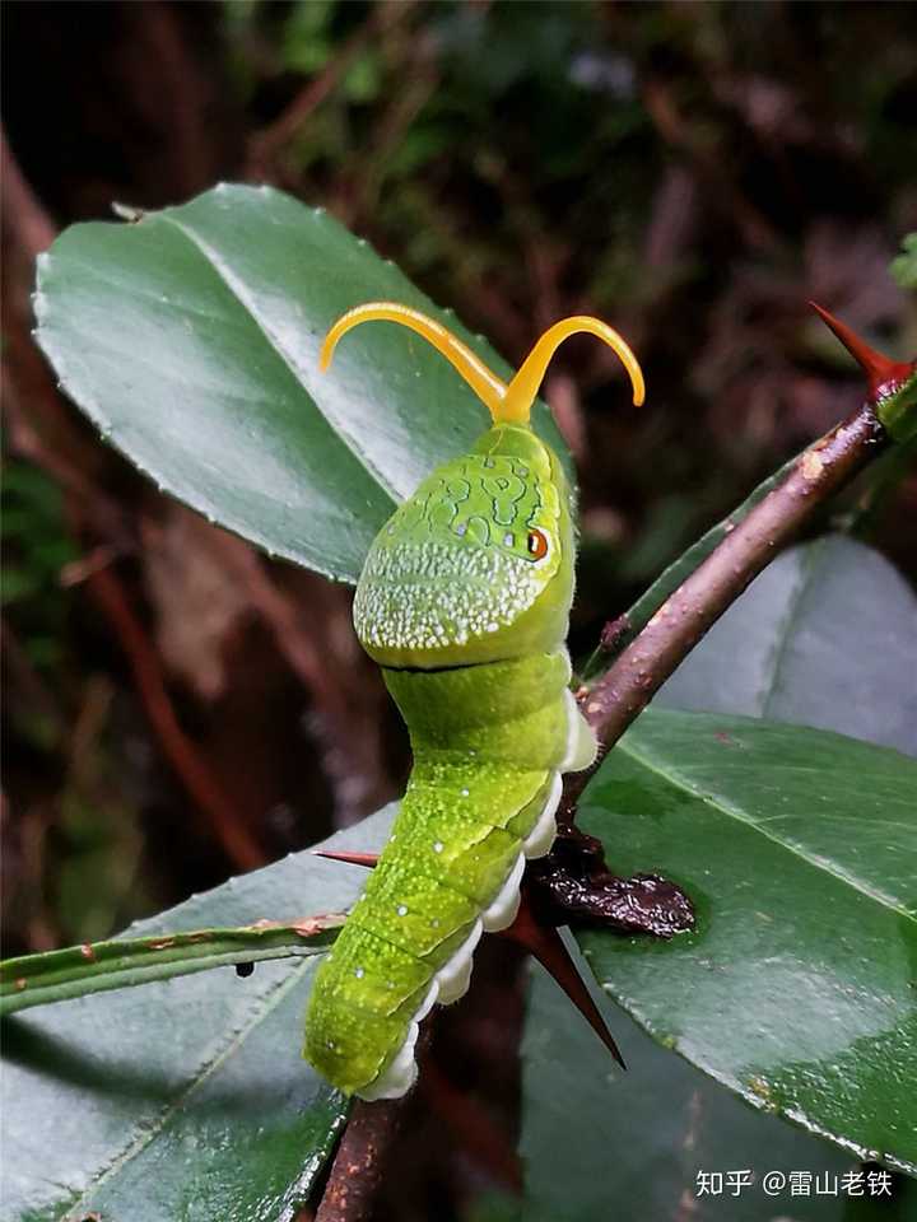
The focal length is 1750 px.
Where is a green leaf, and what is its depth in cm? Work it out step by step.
Pixel: (250, 368)
Edges: (51, 250), (563, 452)
Size in pixels = √((563 − 51)² + (452 − 250)²) = 550 px
Real size ≈ 3.9 cm
Distance from the camera = focal length × real size ÷ size in pixels = 1750 × 3.9 ÷ 550 = 12.4 cm
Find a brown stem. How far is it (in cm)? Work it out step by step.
Pixel: (724, 583)
Edges: (563, 816), (873, 411)
Size in pixels = √((873 − 563)² + (816 − 411)²) = 510 px
Real size ≈ 2.8 cm
Distance from the camera = focal length × real size ÷ size in pixels = 1750 × 2.8 ÷ 510 = 9.6 cm
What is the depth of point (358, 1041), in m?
0.10
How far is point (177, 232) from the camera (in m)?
0.13
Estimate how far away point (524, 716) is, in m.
0.10
